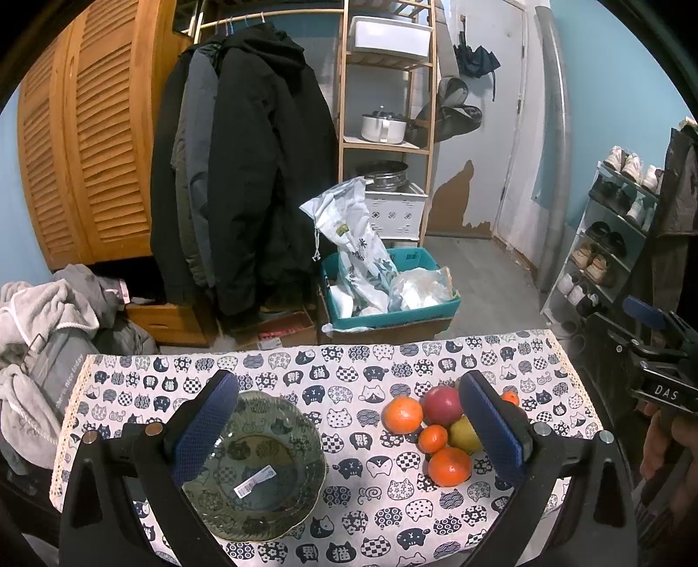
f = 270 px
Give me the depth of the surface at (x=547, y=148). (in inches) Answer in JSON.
{"estimate_in": 46.9}
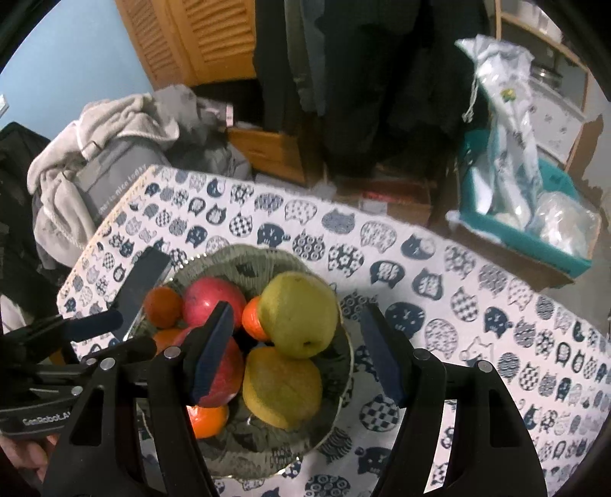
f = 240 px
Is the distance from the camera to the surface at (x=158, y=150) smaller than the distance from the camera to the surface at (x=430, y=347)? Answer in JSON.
{"estimate": false}
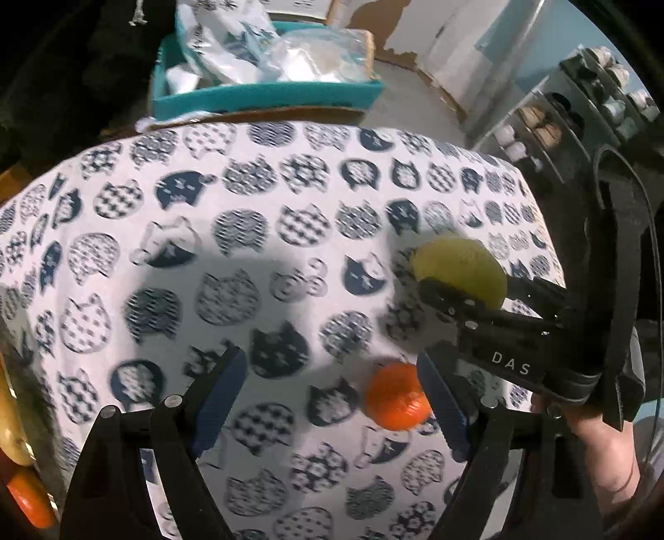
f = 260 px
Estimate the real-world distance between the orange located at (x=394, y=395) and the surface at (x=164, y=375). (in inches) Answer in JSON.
{"estimate_in": 5.6}
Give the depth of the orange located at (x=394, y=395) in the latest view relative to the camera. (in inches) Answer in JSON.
{"estimate_in": 5.6}
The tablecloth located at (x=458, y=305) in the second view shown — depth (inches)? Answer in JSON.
{"estimate_in": 7.8}
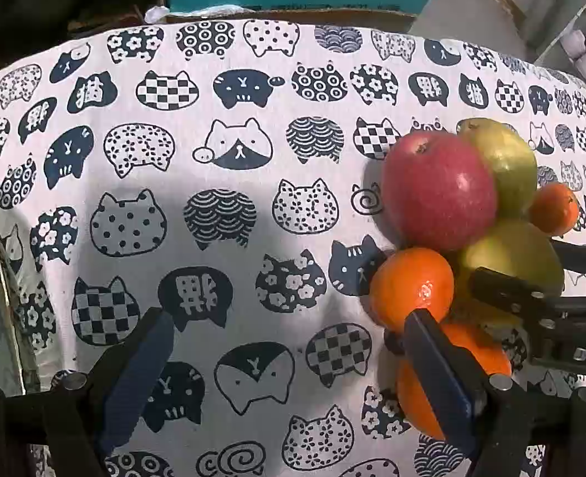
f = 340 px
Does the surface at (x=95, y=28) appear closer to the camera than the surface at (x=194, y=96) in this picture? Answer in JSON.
{"estimate": false}
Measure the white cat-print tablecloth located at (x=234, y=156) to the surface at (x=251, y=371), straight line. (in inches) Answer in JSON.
{"estimate_in": 4.9}
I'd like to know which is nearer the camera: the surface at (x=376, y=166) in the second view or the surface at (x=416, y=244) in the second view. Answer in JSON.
{"estimate": "surface at (x=416, y=244) in the second view"}
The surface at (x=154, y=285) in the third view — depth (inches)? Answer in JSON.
{"estimate_in": 5.4}
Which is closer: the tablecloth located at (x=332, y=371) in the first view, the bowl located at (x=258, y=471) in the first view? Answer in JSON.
{"estimate": "bowl"}
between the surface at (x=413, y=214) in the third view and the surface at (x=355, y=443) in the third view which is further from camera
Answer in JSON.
{"estimate": "surface at (x=413, y=214) in the third view"}
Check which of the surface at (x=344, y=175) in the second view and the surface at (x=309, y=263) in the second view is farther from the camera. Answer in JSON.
{"estimate": "surface at (x=344, y=175) in the second view"}
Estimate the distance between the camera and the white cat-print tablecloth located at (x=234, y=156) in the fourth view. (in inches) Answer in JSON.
{"estimate_in": 7.9}
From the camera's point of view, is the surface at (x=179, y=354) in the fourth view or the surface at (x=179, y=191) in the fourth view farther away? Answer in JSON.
{"estimate": "surface at (x=179, y=191) in the fourth view"}
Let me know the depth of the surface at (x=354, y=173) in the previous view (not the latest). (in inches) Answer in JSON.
{"estimate_in": 8.5}
